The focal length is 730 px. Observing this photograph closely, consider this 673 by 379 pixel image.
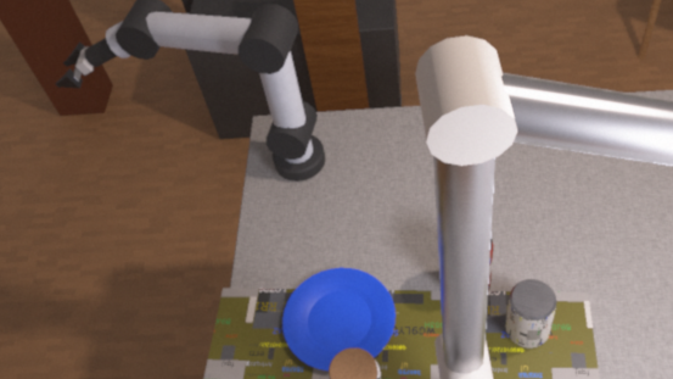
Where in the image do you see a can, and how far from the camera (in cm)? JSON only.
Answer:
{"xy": [531, 312], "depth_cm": 113.7}

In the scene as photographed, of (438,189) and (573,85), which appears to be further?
(438,189)

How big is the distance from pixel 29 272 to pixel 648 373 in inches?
82.55

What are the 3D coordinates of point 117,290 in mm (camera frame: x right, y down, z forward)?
(-731, 337, 2471)

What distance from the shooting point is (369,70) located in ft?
8.21

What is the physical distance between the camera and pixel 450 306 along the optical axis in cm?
84.0

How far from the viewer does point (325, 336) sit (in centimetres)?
127.6

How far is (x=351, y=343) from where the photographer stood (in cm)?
126.2

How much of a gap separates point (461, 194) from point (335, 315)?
2.257ft

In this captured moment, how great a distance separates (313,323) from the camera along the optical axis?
4.246 feet

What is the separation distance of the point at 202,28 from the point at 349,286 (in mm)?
532

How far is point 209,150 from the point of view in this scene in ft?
9.18

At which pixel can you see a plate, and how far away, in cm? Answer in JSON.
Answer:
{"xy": [337, 316], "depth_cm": 129.6}

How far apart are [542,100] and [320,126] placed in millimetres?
1025

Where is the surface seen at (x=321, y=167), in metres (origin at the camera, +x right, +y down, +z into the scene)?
(-0.030, -0.045, 1.500)

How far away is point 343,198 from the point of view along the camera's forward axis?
145.7 cm

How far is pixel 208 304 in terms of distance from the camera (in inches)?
94.26
